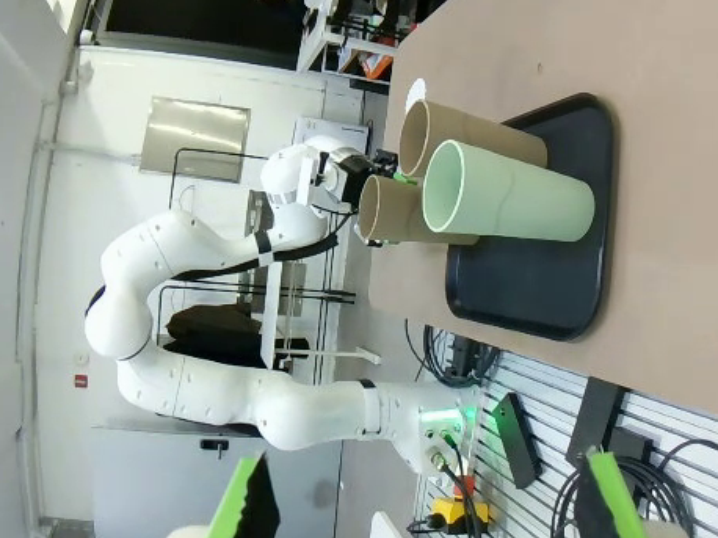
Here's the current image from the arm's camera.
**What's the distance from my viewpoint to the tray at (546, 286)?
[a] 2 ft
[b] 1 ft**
[a] 2 ft

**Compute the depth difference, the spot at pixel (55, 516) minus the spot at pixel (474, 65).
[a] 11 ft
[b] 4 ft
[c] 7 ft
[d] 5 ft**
[a] 11 ft

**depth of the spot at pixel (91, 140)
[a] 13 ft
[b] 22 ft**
[a] 13 ft

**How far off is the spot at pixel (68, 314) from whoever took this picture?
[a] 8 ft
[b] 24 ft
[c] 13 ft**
[c] 13 ft

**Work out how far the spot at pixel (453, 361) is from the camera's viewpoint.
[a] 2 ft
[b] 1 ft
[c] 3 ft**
[c] 3 ft

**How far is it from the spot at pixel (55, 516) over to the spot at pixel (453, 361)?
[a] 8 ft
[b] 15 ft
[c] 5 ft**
[b] 15 ft

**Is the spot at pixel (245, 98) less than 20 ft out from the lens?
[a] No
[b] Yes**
[b] Yes

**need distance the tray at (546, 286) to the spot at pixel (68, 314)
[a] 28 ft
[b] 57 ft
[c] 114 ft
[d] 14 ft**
[d] 14 ft

